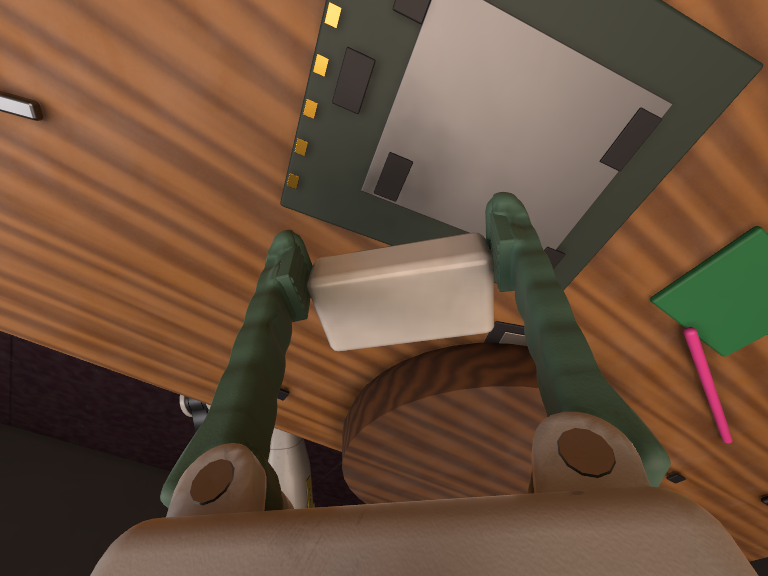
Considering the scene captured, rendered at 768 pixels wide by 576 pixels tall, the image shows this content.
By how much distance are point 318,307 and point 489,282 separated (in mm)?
84

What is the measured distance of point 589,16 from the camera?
0.212 m

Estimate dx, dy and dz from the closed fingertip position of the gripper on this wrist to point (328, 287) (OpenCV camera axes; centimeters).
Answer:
(-3.2, 2.3, -1.2)

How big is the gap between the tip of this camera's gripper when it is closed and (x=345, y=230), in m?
0.143

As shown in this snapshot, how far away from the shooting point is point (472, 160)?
261 millimetres

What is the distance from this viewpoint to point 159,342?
0.400 metres

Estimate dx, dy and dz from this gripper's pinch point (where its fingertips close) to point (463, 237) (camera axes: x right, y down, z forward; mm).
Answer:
(33, -2, -7)

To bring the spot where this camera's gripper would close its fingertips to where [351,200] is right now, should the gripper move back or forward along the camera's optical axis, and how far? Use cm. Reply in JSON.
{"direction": "forward", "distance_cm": 11.1}

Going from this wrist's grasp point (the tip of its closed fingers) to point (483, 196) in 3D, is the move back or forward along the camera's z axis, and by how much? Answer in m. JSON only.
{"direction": "forward", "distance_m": 0.103}

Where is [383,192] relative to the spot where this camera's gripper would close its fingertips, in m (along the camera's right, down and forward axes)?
(-0.006, -0.054, 0.101)

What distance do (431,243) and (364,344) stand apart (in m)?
0.064

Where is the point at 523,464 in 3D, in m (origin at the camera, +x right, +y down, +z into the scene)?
(0.174, 0.220, 0.426)

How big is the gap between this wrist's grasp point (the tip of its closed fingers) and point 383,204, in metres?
0.122

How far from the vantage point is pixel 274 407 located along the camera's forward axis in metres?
0.112

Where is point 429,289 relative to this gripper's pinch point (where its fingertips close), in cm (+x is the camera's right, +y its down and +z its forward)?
(1.6, 2.4, -1.3)

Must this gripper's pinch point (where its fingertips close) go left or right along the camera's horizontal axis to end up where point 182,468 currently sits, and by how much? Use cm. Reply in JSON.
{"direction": "left", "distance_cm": 5.3}

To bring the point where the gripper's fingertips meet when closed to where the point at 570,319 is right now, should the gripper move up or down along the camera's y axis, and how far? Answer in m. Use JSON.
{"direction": "down", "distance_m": 0.032}

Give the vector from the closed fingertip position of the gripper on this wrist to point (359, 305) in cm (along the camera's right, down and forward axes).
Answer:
(-1.8, 3.2, -0.6)

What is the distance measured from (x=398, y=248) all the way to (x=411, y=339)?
4.9 cm

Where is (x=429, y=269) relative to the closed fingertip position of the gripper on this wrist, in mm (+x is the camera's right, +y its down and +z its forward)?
(15, 15, -19)
